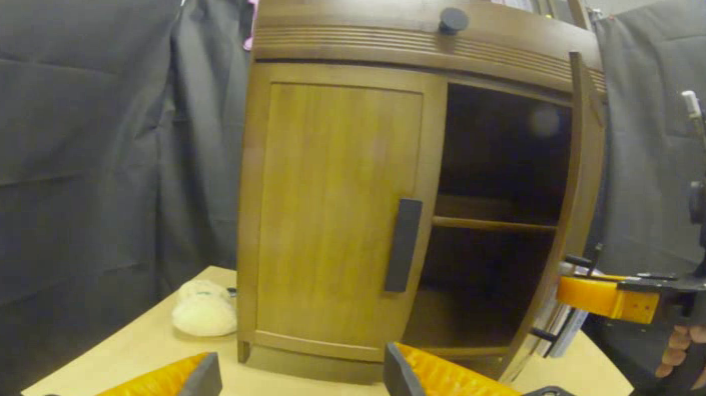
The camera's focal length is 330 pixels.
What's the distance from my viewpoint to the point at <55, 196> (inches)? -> ~28.8in
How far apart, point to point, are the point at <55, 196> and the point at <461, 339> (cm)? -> ~129.3cm
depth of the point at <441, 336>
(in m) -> ~0.633m
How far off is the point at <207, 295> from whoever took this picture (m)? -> ~0.719m
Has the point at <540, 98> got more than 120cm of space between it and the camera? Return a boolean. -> false
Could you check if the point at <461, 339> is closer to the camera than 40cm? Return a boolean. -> false
